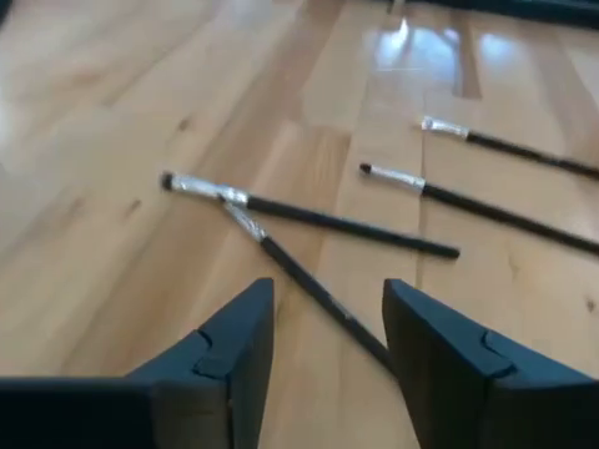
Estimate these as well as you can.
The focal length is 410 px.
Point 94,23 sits 14 inches from the camera.
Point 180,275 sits 7 inches from the camera.
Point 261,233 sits 8 inches from the camera.
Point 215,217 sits 8 inches from the camera.
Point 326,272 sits 7 inches from the camera.
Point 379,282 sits 7 inches from the camera.
